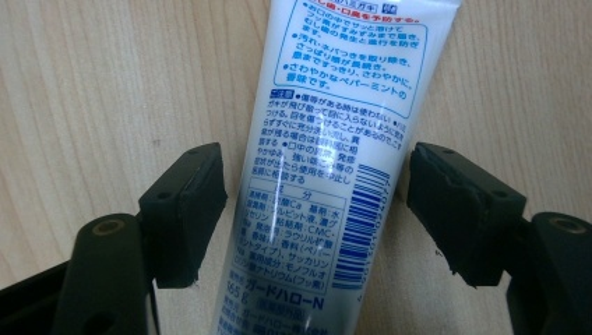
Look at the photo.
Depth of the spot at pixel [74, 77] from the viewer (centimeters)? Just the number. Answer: 11
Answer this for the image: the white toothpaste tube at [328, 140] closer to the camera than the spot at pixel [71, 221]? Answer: Yes.
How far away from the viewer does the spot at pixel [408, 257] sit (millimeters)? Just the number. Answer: 109
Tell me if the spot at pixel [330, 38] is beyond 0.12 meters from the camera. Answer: No.
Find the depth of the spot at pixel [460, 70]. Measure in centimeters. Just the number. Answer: 11
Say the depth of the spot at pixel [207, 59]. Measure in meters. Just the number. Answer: 0.11
